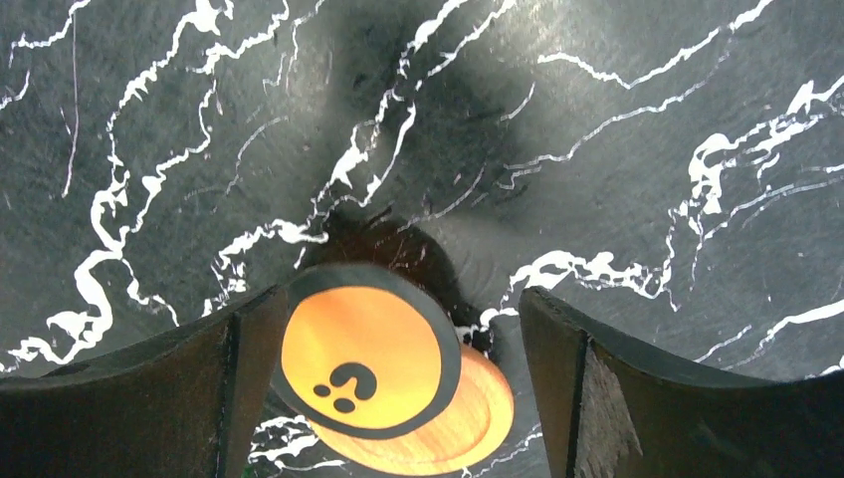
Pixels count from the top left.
Q1. Give the straight-line distance between the ringed brown coaster near (417, 418) and the tool tip. Report lengths in cm.
A1. 5.8 centimeters

Q2. The orange coaster near (458, 438) sits on which side of the fingers, left or right?
A2. right

Q3. Can you tell how far the orange coaster near (458, 438) is from the camera? Report lengths in cm.
A3. 20.1 centimeters

